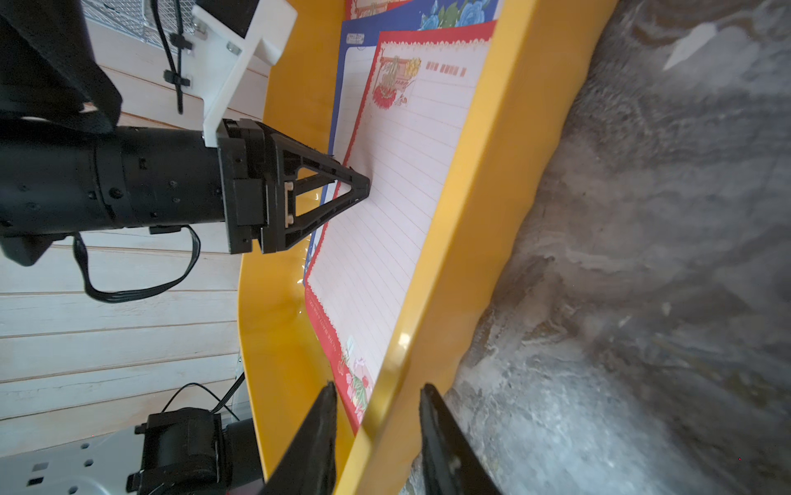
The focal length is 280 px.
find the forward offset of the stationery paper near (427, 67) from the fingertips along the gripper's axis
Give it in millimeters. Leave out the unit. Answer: 129
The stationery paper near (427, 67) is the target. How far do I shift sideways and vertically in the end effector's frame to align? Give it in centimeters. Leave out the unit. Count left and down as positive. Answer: (-2.6, -10.2)
